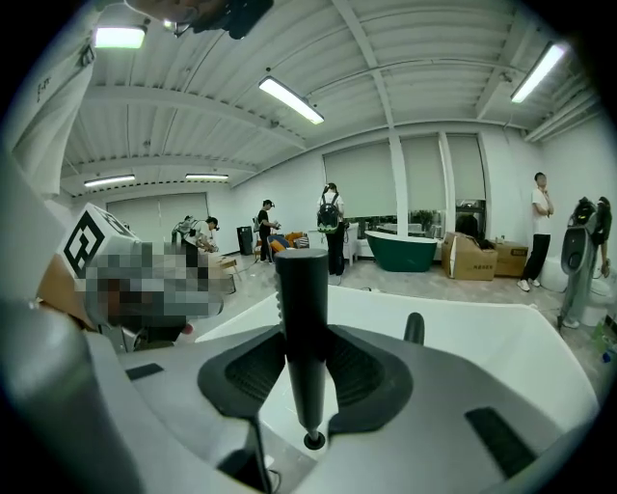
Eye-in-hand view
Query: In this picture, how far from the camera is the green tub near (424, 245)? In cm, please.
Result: 186.8
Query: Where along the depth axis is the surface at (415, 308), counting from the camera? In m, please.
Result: 0.586
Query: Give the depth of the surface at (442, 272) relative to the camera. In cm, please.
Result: 188.9
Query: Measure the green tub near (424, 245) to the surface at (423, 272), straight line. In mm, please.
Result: 493
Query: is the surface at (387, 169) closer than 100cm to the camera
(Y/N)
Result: N
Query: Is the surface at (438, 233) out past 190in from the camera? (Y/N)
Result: N
